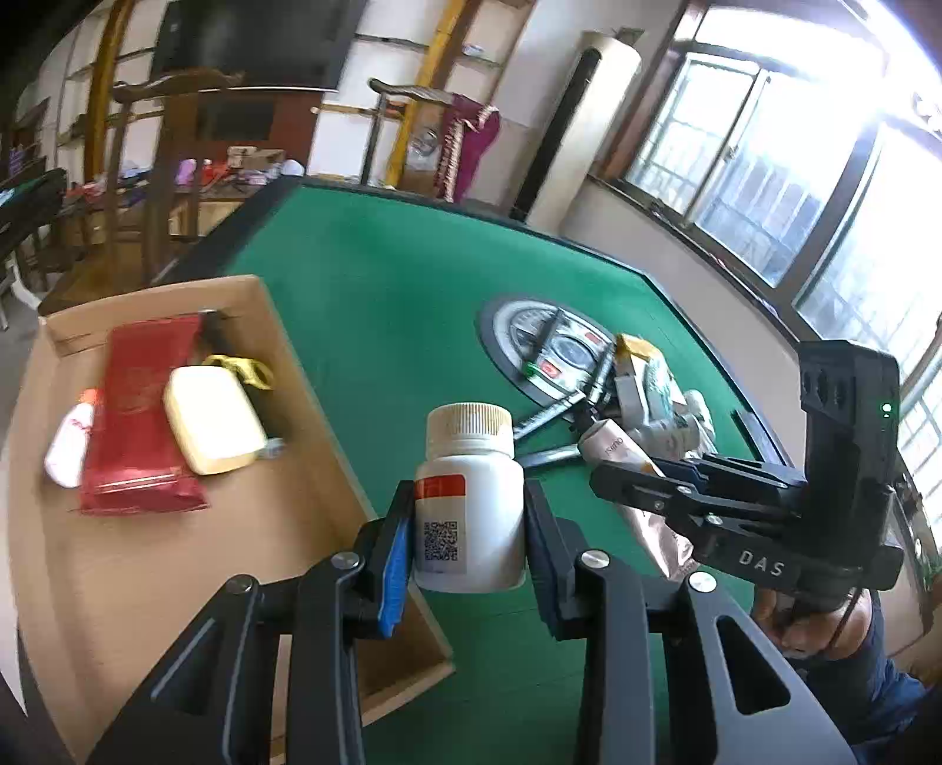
- Is the breadth of the white pill bottle at (470,506) smaller than 2 centimeters? Answer yes or no.
- No
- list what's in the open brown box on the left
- red packet, cream block, white bottle with orange cap, yellow and black items
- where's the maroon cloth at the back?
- It's hanging over the back of a chair.
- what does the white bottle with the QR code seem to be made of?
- It looks like plastic.
